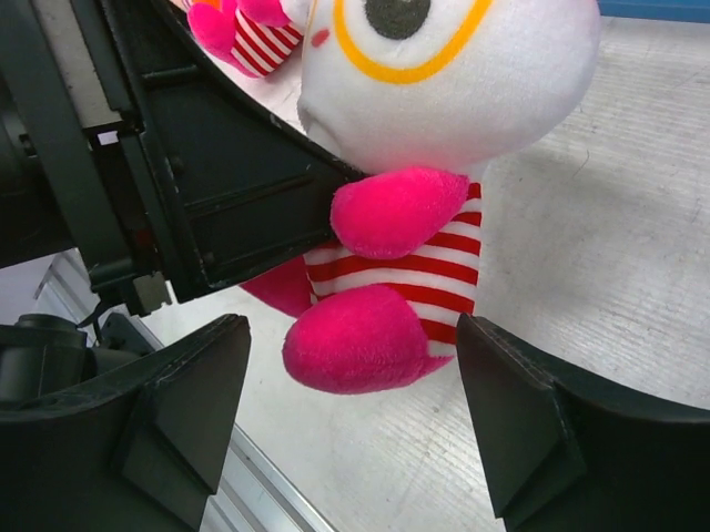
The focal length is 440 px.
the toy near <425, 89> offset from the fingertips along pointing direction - 4.0 centimeters
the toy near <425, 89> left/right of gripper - Right
